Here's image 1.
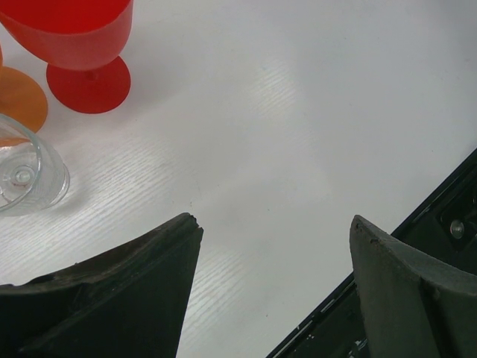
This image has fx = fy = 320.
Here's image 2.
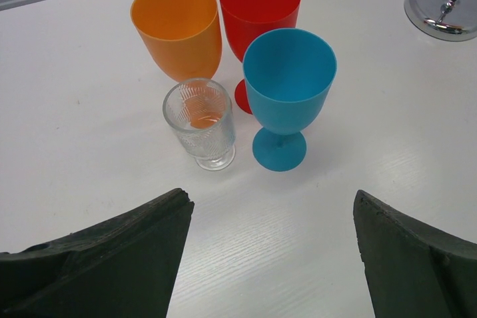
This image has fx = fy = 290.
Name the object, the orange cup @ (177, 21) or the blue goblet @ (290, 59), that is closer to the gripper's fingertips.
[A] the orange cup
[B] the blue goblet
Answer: [B] the blue goblet
